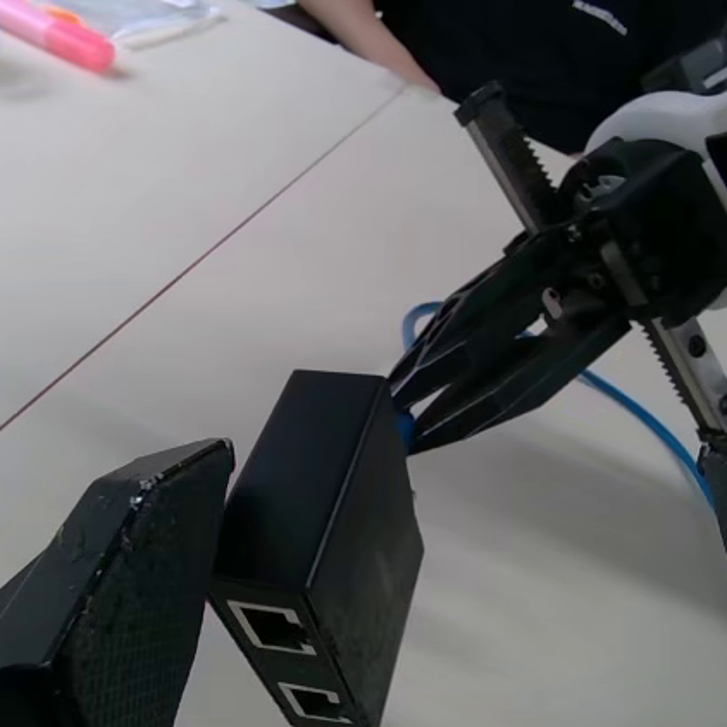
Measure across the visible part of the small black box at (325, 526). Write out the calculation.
Actual span ≈ 5.9 cm
Endpoints: (280, 708), (364, 374)
Span in the image = sqrt((364 - 280)^2 + (708 - 374)^2) = 344 px
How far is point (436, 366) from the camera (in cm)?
15.9
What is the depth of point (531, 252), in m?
0.169
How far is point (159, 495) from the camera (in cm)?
7.3
